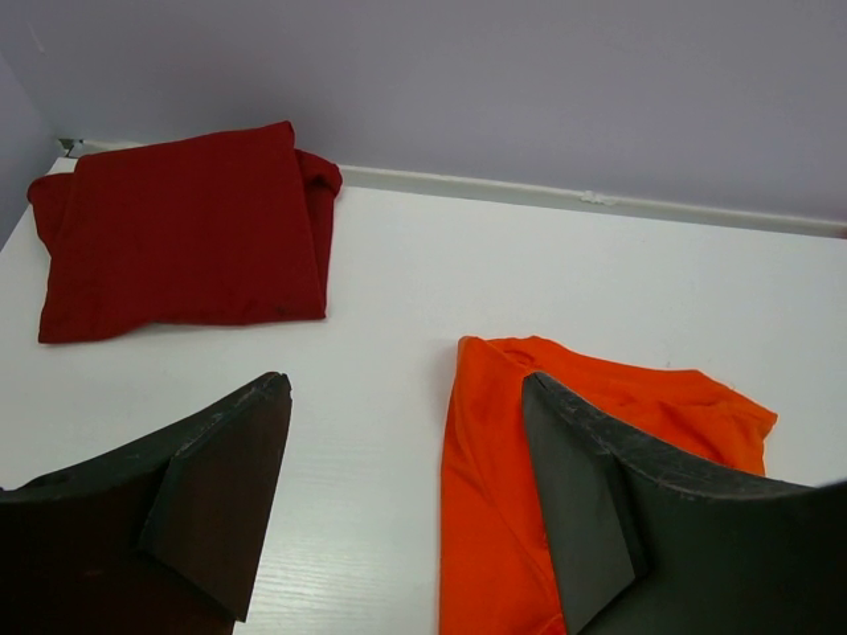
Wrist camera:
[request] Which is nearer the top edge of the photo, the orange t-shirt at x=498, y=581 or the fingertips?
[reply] The fingertips are closer to the top edge than the orange t-shirt at x=498, y=581.
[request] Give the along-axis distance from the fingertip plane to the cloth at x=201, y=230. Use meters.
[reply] About 0.29 m.
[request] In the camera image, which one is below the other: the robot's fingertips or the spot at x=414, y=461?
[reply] The spot at x=414, y=461 appears below the robot's fingertips in the camera image.
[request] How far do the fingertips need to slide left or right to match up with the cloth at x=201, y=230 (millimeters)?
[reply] Looks like 203 mm to the left.
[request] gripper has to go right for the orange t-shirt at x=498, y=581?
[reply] yes
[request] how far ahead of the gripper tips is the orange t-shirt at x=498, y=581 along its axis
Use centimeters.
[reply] Estimated 1 cm.
